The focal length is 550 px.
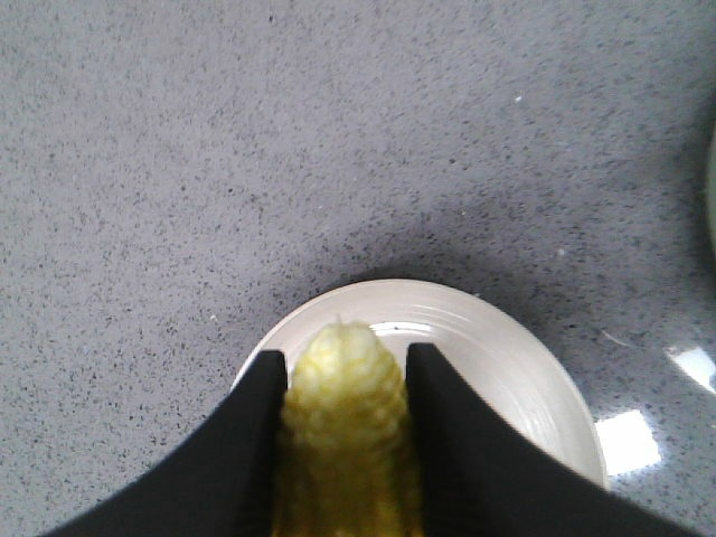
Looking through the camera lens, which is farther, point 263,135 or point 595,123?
point 263,135

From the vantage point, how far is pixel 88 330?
361 mm

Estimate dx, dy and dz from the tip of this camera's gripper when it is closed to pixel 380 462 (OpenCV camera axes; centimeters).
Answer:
(0.6, 0.9, -2.1)

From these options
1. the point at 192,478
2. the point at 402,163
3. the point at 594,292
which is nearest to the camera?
the point at 192,478

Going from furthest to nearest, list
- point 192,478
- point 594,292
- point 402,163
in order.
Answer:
point 402,163, point 594,292, point 192,478

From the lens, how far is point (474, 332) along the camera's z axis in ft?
0.951

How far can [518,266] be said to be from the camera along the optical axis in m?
0.305

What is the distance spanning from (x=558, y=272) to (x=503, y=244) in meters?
0.032

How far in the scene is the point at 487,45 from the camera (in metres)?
0.332

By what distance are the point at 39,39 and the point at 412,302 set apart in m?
0.341

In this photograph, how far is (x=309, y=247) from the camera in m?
0.335

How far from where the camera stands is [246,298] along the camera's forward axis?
0.339 m

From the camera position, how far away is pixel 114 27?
0.399m

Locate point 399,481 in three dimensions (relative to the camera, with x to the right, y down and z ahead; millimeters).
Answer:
(10, 43, 102)

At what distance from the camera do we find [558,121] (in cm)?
31.4

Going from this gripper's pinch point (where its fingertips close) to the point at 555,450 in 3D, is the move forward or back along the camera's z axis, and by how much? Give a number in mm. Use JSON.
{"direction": "forward", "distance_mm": 154}

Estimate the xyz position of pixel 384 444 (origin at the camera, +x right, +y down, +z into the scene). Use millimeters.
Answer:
(7, 36, 100)

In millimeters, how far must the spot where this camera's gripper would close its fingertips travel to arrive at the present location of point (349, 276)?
206

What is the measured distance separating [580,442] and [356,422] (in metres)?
0.210

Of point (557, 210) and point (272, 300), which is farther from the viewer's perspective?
point (272, 300)

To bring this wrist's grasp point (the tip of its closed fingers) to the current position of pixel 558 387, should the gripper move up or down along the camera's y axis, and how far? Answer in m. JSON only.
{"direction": "down", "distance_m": 0.039}

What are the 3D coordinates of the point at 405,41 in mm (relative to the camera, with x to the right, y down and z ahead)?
(38, -127, 345)

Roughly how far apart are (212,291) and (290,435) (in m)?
0.253

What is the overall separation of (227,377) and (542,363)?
0.588 feet

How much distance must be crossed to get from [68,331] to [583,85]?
352 millimetres

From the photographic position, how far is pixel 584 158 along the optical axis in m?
0.307

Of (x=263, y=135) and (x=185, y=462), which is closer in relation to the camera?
(x=185, y=462)
